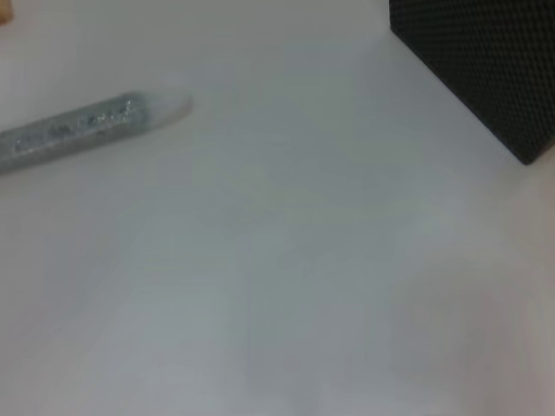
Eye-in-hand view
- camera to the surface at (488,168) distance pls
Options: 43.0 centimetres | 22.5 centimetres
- 22.5 centimetres
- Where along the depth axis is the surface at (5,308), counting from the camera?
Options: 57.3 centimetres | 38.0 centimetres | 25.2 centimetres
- 25.2 centimetres
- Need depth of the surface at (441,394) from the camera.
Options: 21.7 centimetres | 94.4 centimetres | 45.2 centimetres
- 21.7 centimetres
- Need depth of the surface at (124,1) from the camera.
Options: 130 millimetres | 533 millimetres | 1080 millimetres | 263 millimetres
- 263 millimetres
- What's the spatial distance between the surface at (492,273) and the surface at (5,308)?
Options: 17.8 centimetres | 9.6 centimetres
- 17.8 centimetres
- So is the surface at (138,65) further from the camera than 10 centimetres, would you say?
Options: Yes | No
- Yes
